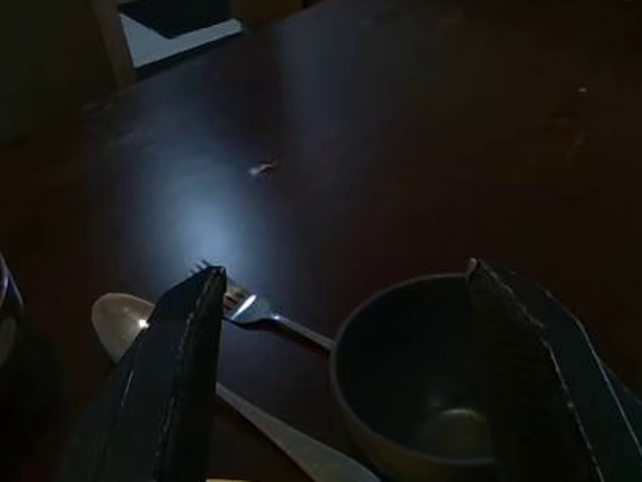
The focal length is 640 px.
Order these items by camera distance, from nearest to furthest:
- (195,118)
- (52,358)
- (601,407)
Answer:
(601,407) → (52,358) → (195,118)

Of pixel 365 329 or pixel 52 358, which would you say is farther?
pixel 52 358

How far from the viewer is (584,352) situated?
8.4cm

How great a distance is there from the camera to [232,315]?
365 mm

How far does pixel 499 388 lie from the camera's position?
98mm

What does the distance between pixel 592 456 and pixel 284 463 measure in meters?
0.234

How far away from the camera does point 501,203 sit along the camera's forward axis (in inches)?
16.56

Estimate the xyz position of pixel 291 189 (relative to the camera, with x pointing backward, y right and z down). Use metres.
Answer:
(-0.468, -0.022, -0.038)

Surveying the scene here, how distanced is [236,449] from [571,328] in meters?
0.236

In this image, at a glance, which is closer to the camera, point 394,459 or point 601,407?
point 601,407

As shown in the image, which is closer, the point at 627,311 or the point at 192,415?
the point at 192,415

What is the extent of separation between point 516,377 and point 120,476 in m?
0.054

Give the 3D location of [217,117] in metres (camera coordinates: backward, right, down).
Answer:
(-0.585, -0.095, -0.114)

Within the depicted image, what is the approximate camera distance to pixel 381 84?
0.596 metres

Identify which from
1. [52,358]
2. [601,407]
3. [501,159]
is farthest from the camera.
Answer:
[501,159]

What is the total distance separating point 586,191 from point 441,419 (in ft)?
0.719

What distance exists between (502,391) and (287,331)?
261 mm

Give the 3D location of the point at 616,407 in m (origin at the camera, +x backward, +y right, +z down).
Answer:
(-0.077, 0.034, 0.019)

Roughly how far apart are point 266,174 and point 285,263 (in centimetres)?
11.4

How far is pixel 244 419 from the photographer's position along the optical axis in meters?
0.309

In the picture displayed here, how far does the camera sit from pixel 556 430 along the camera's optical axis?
0.079 meters

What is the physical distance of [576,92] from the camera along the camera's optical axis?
534 millimetres

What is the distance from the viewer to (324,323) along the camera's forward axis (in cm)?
35.3
